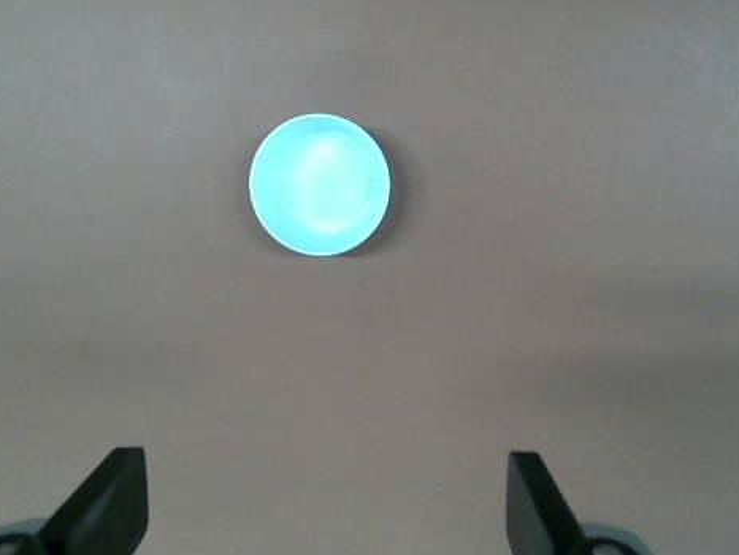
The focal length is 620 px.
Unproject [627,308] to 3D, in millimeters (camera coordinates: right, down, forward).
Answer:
(233, 28, 554)

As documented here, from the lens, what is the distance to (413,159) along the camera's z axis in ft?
1.79

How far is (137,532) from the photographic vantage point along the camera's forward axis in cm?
14.7

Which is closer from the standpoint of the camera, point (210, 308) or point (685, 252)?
point (685, 252)

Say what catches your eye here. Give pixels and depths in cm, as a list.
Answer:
- blue bowl (317, 184): 54.8 cm

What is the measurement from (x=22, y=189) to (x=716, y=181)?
0.64m

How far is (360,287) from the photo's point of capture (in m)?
0.57

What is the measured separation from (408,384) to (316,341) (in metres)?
0.10

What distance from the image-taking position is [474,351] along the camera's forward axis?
0.58m

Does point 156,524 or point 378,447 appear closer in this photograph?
point 378,447

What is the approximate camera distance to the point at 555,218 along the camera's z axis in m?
0.54

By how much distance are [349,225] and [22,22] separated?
0.36m

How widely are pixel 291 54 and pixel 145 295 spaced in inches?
10.58

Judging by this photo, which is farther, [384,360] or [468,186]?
[384,360]

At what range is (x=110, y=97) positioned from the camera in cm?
56.2

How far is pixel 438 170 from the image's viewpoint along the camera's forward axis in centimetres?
54.6

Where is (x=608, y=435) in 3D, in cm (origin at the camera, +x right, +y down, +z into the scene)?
(22.3, 14.7, 57.9)

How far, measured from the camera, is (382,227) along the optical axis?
0.56 meters
